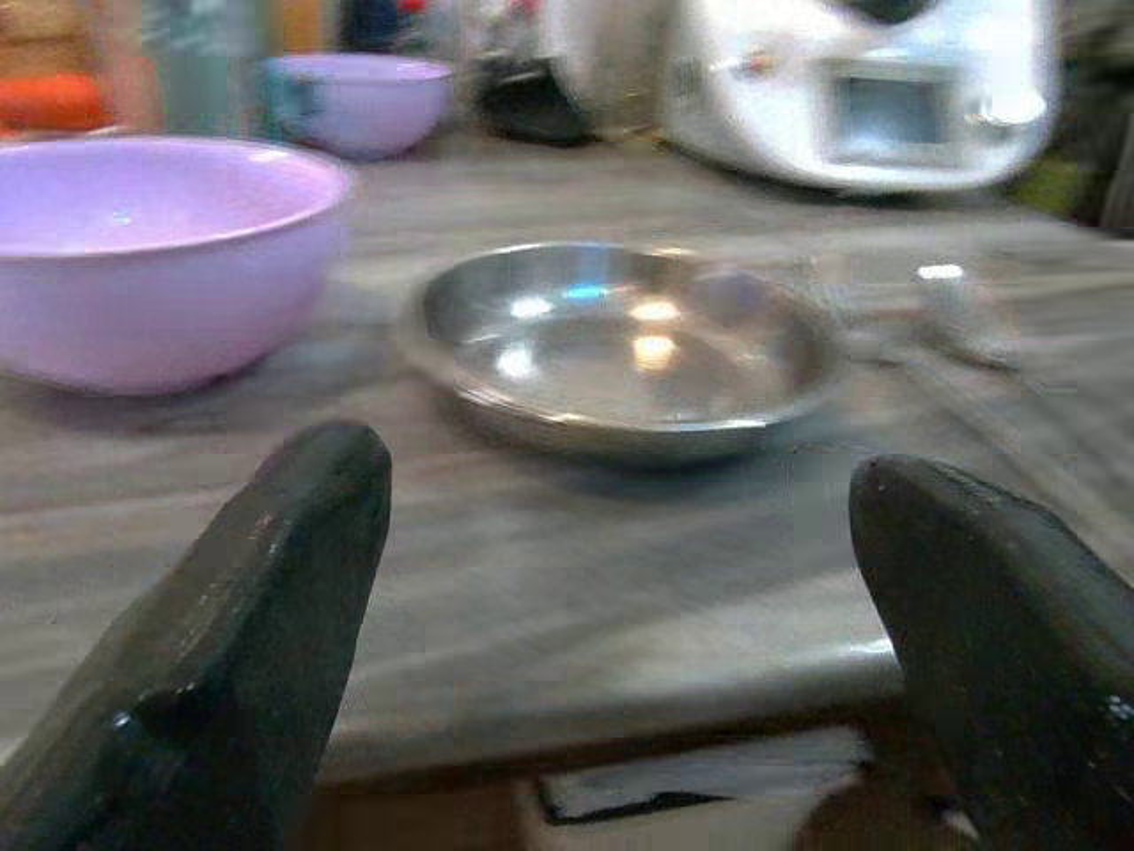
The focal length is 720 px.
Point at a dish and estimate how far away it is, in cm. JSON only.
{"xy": [621, 348], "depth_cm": 29.0}
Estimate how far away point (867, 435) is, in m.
0.258
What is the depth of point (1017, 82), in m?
0.567
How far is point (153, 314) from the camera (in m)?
0.203
